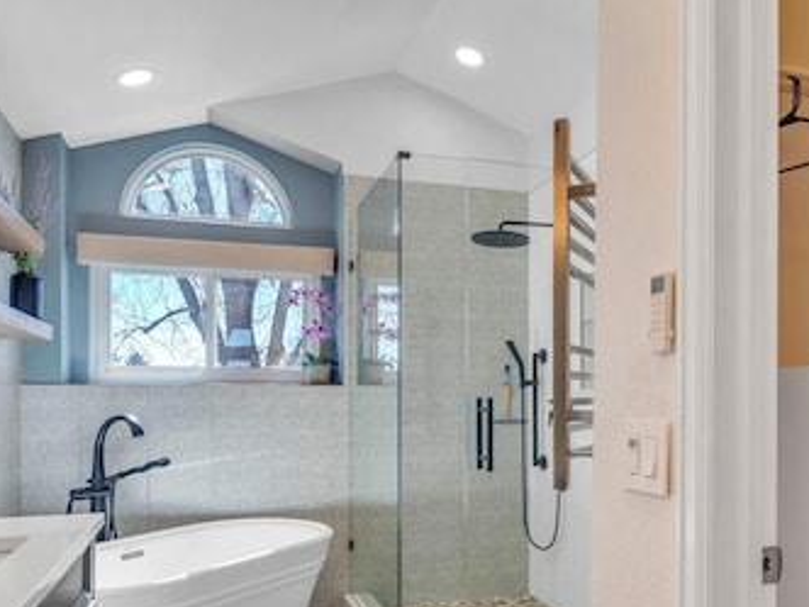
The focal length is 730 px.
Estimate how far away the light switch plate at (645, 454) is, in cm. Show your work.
Edges: (649, 419), (649, 495)
Physical span ≈ 12.4 cm
Span in the image = 495 − 419 = 76 px
Depth = focal length × physical span / span in the image = 730 × 12.4 / 76 = 119.1 cm
